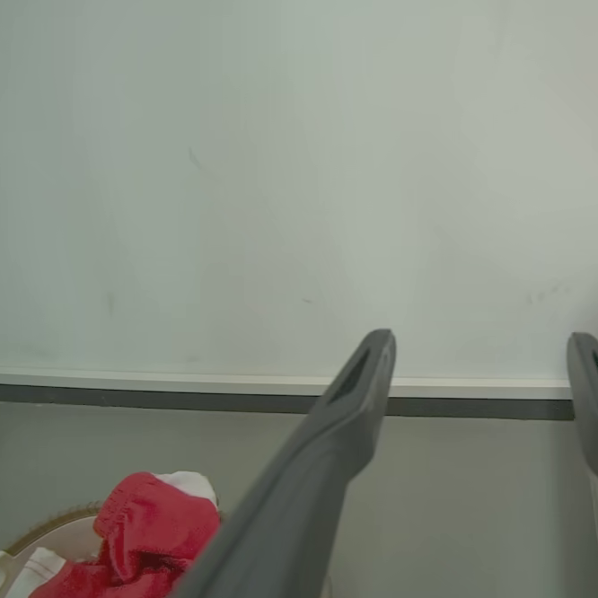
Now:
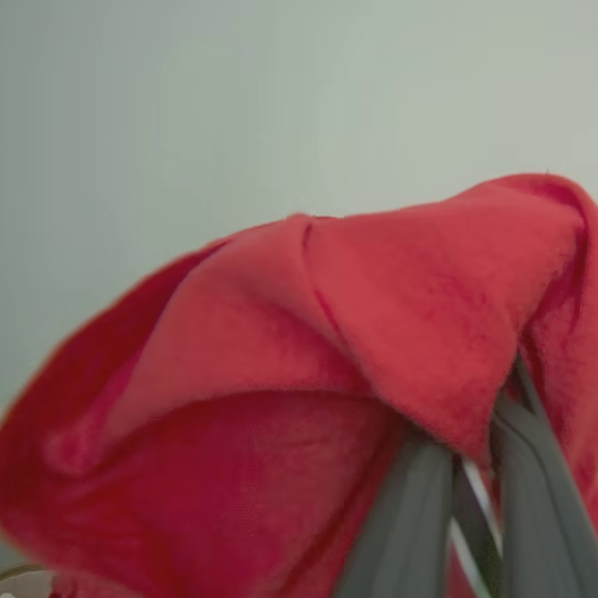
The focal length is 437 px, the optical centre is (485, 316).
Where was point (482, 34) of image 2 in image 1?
out of view
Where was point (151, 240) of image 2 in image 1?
[65, 67]
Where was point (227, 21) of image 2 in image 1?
out of view
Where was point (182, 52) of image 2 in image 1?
out of view
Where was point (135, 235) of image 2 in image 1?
[43, 66]
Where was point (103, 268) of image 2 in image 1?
[23, 126]
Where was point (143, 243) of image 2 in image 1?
[57, 75]
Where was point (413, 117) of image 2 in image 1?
out of view
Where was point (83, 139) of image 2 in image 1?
out of view
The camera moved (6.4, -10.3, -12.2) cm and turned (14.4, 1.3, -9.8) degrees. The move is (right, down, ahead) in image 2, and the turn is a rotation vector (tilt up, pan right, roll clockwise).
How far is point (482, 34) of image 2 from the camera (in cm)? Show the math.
In image 1: out of view, so can't triangulate
Estimated depth ~ 44.8 cm
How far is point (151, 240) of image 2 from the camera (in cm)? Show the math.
In image 1: (65, 67)
Lens distortion: too large to triangulate
Estimated depth ~ 57.4 cm
